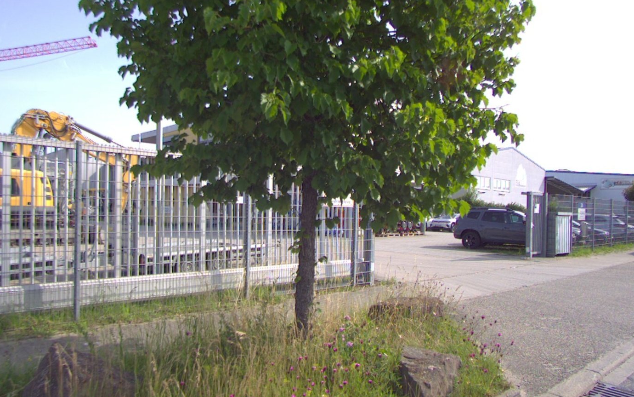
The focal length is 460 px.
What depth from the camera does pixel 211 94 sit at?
8.73ft

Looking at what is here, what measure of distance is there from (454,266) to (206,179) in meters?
10.4

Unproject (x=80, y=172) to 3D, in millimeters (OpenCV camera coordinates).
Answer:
(-2734, -297, 5010)

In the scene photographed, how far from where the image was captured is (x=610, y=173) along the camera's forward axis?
74.1m

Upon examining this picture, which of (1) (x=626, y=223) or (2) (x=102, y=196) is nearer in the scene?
(2) (x=102, y=196)

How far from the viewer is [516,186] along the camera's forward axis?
184 ft

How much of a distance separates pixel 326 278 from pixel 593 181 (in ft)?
259

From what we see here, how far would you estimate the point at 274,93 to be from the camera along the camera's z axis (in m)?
2.50

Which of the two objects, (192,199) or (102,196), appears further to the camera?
(102,196)

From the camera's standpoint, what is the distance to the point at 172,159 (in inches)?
116

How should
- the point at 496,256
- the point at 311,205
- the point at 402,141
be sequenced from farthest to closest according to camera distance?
the point at 496,256 > the point at 311,205 > the point at 402,141

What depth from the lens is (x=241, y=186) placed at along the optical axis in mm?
3069

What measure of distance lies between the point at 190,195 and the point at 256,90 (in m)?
0.94

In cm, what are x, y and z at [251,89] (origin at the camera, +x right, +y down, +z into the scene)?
(-38, -61, 265)

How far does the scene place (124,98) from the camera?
330cm

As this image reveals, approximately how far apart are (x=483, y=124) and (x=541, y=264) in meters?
11.6

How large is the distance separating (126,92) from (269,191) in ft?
4.22

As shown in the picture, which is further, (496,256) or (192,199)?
(496,256)

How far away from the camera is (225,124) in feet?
9.95

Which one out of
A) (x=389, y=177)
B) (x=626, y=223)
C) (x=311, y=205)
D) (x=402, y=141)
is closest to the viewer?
(x=402, y=141)

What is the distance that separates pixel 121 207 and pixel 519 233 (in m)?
16.7

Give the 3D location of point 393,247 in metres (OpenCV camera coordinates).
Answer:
(2.96, 1.87, 18.52)

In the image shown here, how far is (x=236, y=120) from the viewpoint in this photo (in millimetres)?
2773
